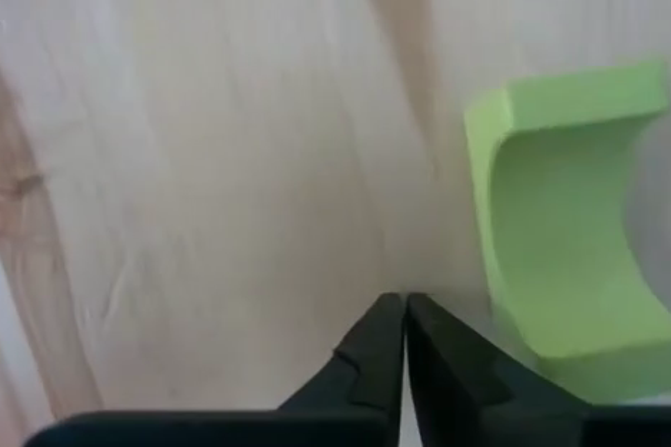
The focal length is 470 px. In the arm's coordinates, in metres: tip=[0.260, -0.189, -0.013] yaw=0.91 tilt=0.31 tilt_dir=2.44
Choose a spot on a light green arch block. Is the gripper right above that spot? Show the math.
Light green arch block: at (575, 239)
Where the gripper would land: (407, 314)
Offset right in the image ≈ 0.033 m
Offset up in the image ≈ 0.019 m
Image right, in the arm's axes = (cos(yaw), sin(yaw)) = (cos(0.91), sin(0.91)) = (0.614, 0.790)
Image up, in the arm's axes = (-sin(yaw), cos(yaw)) = (-0.790, 0.614)
Move = offset right · image right + offset up · image up = 0.033 · (0.614, 0.790) + 0.019 · (-0.790, 0.614) = (0.005, 0.038) m
Target = tip + move = (0.260, -0.189) + (0.005, 0.038) = (0.265, -0.151) m
Distance to move = √(0.005² + 0.038²) = 0.038 m
Lined up (within 0.02 m)? 0.038 ≥ 0.02, so no
